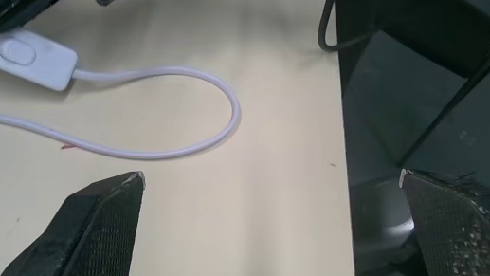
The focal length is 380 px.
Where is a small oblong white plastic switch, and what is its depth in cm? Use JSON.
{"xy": [21, 57], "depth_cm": 20.5}
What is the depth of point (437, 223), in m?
0.085
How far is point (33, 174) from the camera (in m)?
0.189
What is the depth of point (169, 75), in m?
0.254
